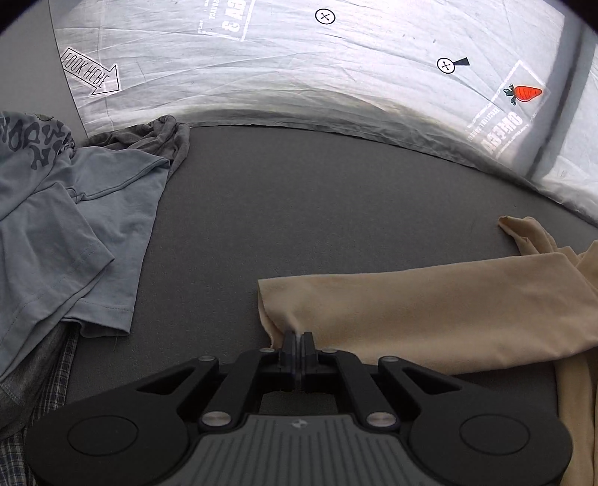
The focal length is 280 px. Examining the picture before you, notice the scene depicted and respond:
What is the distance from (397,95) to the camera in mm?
359

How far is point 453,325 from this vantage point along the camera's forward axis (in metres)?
0.17

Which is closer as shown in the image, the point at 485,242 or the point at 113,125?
the point at 485,242

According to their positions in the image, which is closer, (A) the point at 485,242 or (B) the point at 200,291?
(B) the point at 200,291

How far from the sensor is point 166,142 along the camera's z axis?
0.34 metres

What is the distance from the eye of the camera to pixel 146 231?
0.787 ft

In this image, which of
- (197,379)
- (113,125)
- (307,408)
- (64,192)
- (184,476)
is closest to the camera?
(184,476)

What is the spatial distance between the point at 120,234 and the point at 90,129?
0.32 meters

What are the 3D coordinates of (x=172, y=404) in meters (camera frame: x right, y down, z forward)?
(-0.034, 0.035, 0.063)

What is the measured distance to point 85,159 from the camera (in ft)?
0.77

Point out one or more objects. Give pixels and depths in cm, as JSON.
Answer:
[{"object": "desk", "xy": [299, 206], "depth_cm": 27.6}, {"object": "tan garment", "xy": [430, 318], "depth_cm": 17.5}]

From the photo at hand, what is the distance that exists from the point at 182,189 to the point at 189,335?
18.2 cm

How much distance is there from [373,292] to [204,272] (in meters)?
0.13

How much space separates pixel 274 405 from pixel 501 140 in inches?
20.01

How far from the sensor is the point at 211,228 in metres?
0.25

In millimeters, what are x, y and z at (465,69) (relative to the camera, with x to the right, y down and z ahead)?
(250, -302, 278)

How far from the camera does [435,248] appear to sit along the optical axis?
25.0 cm

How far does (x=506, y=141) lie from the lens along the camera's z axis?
1.111ft
